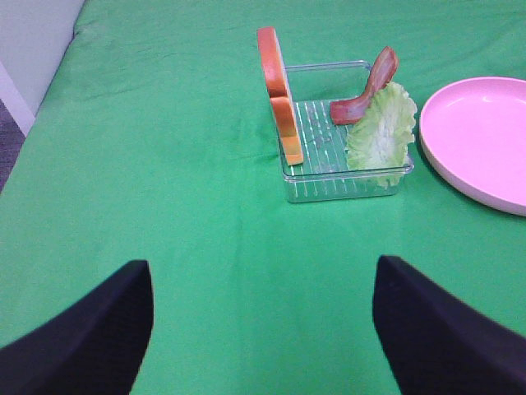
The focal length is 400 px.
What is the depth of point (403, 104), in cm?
42.6
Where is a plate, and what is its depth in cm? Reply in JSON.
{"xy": [473, 119], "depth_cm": 50.7}
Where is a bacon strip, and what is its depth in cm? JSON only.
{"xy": [346, 111], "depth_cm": 53.1}
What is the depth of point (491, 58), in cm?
60.6
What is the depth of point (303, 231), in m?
0.42
